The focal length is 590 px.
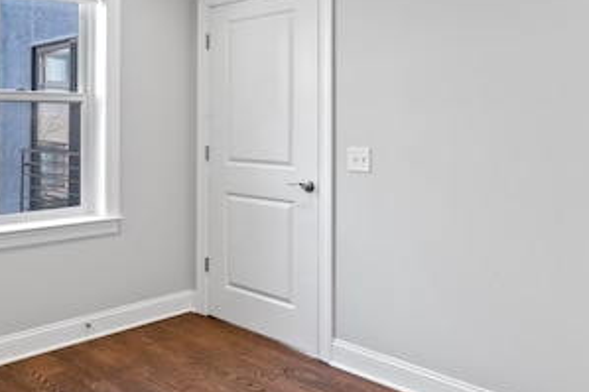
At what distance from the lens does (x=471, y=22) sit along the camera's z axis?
2721 mm

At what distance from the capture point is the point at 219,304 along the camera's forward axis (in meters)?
3.87

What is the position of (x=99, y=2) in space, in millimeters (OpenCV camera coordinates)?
(-1151, -1145, 3248)

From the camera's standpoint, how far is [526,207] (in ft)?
8.75

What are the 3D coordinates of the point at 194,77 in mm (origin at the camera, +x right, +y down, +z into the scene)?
(-668, -784, 3797)

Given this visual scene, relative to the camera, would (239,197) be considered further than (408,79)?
Yes

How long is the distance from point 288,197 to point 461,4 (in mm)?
1360

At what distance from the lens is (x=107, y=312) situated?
11.3 feet

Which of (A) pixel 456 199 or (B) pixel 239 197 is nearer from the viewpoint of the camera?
(A) pixel 456 199

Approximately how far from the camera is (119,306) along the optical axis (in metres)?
3.51

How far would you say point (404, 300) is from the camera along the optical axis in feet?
10.0

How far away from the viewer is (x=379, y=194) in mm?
3084

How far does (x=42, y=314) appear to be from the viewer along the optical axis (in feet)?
10.2

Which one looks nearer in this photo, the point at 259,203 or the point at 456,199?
the point at 456,199

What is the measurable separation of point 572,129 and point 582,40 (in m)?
0.34

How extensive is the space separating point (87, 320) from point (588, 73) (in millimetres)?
2715

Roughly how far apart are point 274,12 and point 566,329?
2.06m

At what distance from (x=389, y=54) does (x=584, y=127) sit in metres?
0.89

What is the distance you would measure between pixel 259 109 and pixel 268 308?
1.17m

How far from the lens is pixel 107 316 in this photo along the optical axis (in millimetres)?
3430

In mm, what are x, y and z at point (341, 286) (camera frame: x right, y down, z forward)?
(219, 460, 3272)
